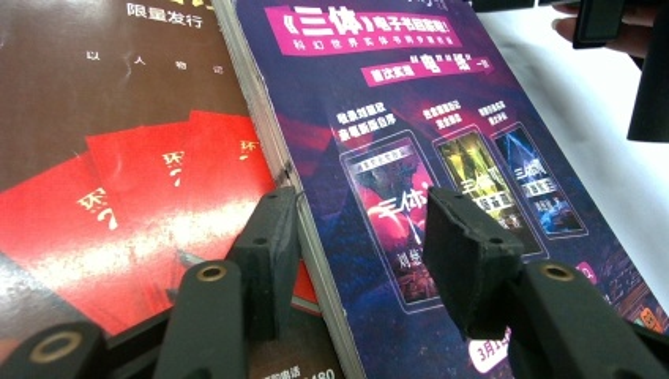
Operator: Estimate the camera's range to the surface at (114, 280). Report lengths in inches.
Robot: 3.4in from the camera.
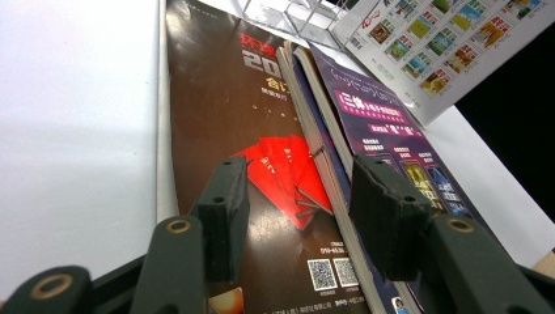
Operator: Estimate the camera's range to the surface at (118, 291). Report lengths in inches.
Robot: 2.4in from the camera.
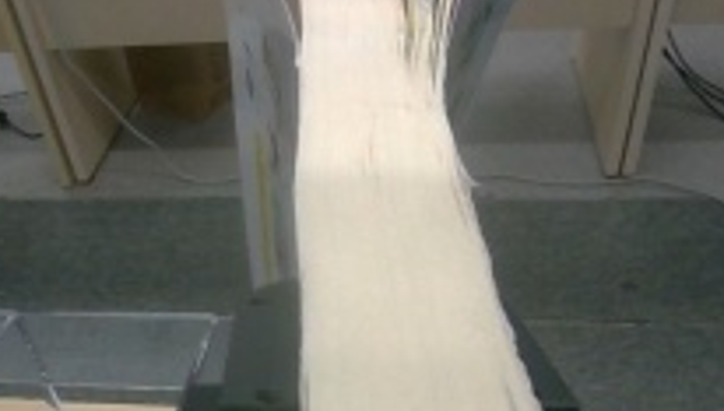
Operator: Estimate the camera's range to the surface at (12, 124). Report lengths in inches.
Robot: 74.9in from the camera.
